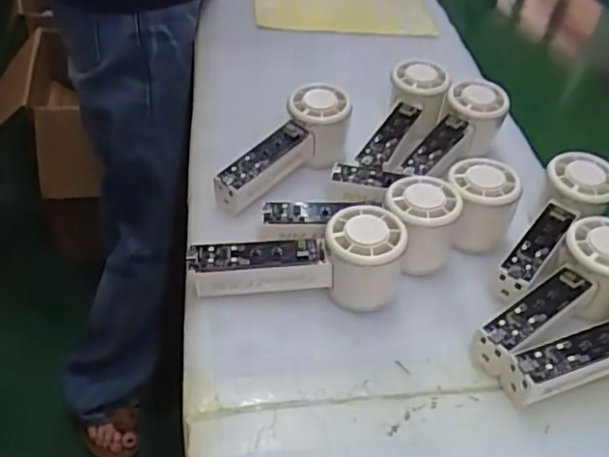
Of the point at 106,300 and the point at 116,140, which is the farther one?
the point at 106,300

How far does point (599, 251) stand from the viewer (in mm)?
459

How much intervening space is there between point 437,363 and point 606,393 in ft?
0.38

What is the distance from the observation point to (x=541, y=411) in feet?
1.36

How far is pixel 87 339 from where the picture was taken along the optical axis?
1111mm

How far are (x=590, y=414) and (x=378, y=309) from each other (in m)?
0.15

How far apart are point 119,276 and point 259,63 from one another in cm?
43.1

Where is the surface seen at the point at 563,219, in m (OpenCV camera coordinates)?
(0.207, -0.007, 0.507)

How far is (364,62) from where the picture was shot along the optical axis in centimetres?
83.9

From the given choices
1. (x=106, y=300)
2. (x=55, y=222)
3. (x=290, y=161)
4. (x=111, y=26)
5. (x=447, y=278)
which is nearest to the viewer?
(x=447, y=278)

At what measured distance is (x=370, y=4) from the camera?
944 millimetres

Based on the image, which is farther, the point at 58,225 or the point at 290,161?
the point at 58,225

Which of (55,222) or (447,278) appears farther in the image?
(55,222)

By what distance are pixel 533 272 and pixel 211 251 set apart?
24.0 cm

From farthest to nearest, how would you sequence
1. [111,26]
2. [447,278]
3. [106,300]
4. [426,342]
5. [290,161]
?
[106,300] > [111,26] > [290,161] > [447,278] > [426,342]

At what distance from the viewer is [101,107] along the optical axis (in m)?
0.80

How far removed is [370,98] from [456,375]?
1.692 ft

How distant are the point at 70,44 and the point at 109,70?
0.07 metres

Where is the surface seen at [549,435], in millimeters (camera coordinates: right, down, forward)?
(156, 132, 403)

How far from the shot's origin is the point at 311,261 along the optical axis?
17.37 inches

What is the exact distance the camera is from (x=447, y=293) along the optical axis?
0.49m

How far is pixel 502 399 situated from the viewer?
42.1 centimetres

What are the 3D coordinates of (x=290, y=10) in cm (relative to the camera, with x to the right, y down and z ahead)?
(-2.0, -29.3, 83.7)
